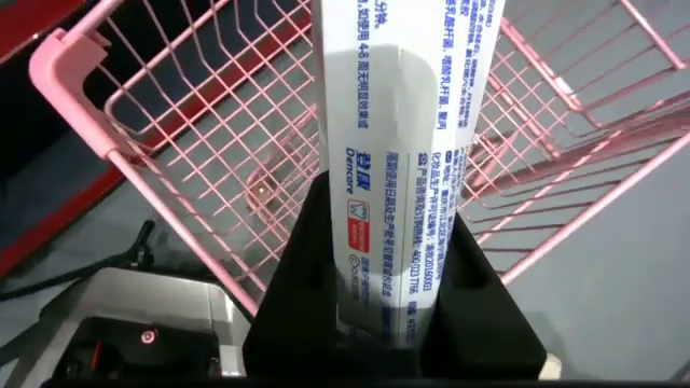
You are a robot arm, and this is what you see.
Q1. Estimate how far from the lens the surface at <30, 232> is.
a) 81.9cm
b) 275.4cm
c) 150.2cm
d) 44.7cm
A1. a)

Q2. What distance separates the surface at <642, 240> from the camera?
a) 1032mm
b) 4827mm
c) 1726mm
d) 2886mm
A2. a)

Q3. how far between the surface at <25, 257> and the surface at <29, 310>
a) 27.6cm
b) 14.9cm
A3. b)

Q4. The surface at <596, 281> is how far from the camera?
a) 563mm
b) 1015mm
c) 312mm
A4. b)

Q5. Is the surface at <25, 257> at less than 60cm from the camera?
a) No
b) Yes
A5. a)

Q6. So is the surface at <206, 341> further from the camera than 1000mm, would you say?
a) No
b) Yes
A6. a)

